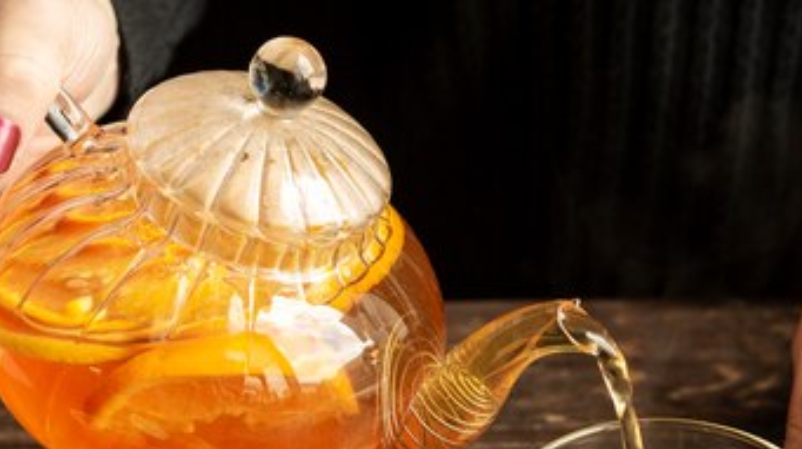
Measure how far the glass teapot at column 231, row 302 and the teapot lid at column 262, row 151 are from each other. No need to be exact. Reply in plain English.
The 3D distance between the glass teapot at column 231, row 302 and the teapot lid at column 262, row 151 comes to 44 millimetres.

How much distance separates the camera from the teapot lid? No need to be exact. Reply in plain English.
Looking through the camera, the teapot lid is about 750 millimetres away.

how far away is the point at column 107, row 269 from the camera in this shot
No need to be exact. Reply in plain English.
In this image, the depth of the point at column 107, row 269 is roughly 759 millimetres.

Check: the glass teapot nearer than 1100 millimetres to camera? True or false?
True.

Find the distance between the point at column 391, row 250 and the point at column 107, row 269. No need to be exact. Reply in plain English.
Measured point to point, the point at column 391, row 250 and the point at column 107, row 269 are 89 millimetres apart.

Distance of the point at column 391, row 250 from the lens? No need to be exact. Reply in plain English.
In this image, the depth of the point at column 391, row 250 is roughly 801 millimetres.

i need the depth for the point at column 321, row 438
No need to be exact. Reply in plain English.
The estimated depth of the point at column 321, row 438 from the camera is 779 millimetres.

Give the depth of the point at column 410, row 419 relative to the camera. No need to be exact. Reply in plain English.
In camera coordinates, the point at column 410, row 419 has a depth of 800 millimetres.

